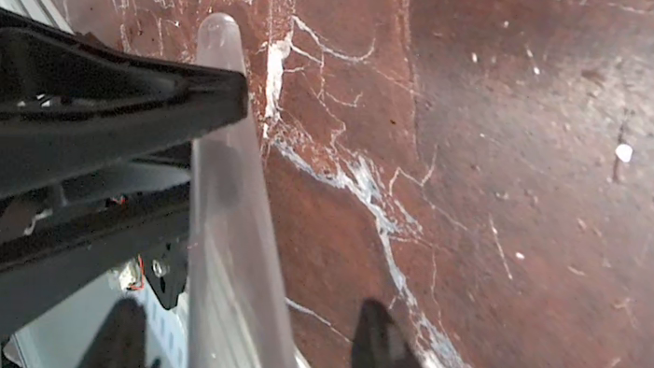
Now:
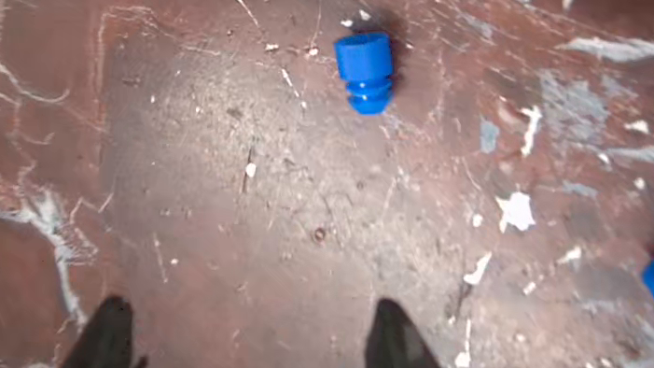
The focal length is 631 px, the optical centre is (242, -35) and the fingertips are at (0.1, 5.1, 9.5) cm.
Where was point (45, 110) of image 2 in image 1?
[350, 69]
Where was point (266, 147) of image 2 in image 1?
[647, 123]
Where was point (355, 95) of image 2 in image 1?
out of view
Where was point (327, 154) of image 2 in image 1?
out of view
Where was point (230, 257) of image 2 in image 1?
[600, 263]
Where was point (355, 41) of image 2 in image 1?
out of view
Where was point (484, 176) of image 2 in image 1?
out of view
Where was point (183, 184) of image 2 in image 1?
[524, 163]
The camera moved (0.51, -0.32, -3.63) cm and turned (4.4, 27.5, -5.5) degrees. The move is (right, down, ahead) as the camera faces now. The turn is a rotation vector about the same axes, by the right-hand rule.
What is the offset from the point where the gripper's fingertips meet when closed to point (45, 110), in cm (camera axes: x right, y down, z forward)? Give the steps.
Same point in image 1: (350, 69)
Lens distortion: small, but non-square pixels can throw off triangulation
Estimated depth ≈ 25.8 cm
Right of the camera ≈ -8.1 cm
Down from the camera ≈ 5.5 cm
From the fingertips = (right, down, depth) − fingertips = (-8.1, 5.5, 25.8) − (0.1, 5.1, 9.5) = (-8.2, 0.4, 16.3) cm
Is that point where the fingertips would close? no
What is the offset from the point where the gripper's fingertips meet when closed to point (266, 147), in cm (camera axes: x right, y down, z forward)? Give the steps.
Same point in image 1: (647, 123)
Lens distortion: small, but non-square pixels can throw off triangulation
Estimated depth ≈ 21.2 cm
Right of the camera ≈ 0.8 cm
Down from the camera ≈ 5.7 cm
From the fingertips = (right, down, depth) − fingertips = (0.8, 5.7, 21.2) − (0.1, 5.1, 9.5) = (0.7, 0.6, 11.7) cm
Is that point where the fingertips would close? no
